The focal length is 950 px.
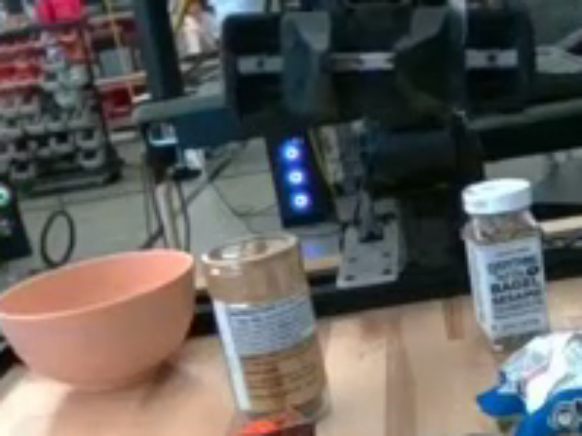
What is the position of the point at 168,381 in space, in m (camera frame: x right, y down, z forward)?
(-0.088, 0.120, 0.689)

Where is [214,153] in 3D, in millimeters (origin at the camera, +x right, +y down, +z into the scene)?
(-103, -87, 1353)

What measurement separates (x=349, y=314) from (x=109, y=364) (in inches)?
7.69

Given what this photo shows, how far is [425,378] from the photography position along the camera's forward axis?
0.60 meters

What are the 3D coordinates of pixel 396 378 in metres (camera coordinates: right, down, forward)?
(0.070, 0.106, 0.612)

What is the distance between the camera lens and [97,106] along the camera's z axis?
18.219ft

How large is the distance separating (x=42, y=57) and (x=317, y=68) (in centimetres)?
509.0

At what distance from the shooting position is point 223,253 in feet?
1.89

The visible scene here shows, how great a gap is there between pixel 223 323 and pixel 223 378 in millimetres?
124

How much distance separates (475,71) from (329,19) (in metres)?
0.09

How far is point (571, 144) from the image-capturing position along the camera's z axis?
1.20 meters

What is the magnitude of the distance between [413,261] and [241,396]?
0.794 feet

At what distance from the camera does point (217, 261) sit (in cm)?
55.8

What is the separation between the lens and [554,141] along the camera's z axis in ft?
3.90

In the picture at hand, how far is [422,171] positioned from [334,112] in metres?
0.16

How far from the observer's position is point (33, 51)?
5.38 meters

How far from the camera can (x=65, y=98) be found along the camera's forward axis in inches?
216.86

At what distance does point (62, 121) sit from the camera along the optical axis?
18.195 feet
